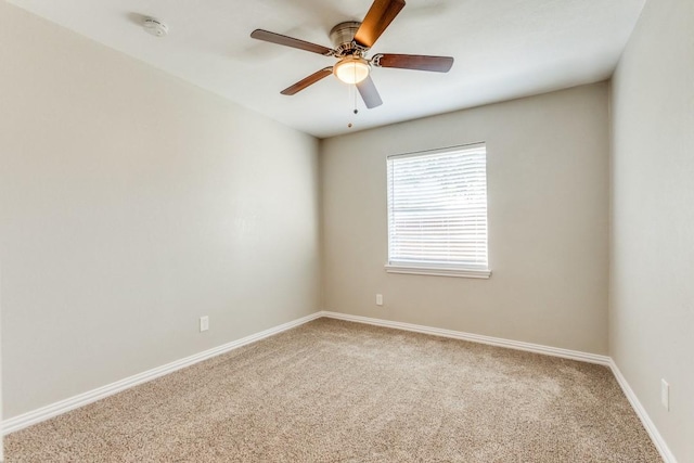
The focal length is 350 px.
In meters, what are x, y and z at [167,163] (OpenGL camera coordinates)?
(-1.43, 0.55, -2.80)

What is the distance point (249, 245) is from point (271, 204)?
535mm

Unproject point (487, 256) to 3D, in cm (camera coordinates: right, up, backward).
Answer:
(138, -25, -345)

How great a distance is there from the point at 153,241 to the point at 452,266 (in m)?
2.77

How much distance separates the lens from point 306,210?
431 centimetres

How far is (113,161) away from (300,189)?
207cm

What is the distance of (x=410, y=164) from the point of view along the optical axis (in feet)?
12.9

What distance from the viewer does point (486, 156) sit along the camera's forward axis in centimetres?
343

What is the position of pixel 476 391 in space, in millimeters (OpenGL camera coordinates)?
(898, -1112, -2426)

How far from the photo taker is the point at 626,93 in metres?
2.42

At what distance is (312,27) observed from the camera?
2.19 m

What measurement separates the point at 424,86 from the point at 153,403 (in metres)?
3.15

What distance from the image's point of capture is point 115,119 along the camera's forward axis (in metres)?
2.47

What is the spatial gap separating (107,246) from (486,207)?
3.21m

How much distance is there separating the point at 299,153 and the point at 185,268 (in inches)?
76.7

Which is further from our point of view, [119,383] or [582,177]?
[582,177]

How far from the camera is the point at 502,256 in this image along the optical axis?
3359 mm

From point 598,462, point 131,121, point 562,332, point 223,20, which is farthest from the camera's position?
point 562,332

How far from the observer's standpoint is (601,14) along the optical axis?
208 cm

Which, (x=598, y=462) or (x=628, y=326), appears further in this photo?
(x=628, y=326)

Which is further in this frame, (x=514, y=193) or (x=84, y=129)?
(x=514, y=193)

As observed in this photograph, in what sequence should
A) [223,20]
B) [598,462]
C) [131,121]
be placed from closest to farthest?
[598,462] → [223,20] → [131,121]

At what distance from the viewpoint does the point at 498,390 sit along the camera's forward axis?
244 cm
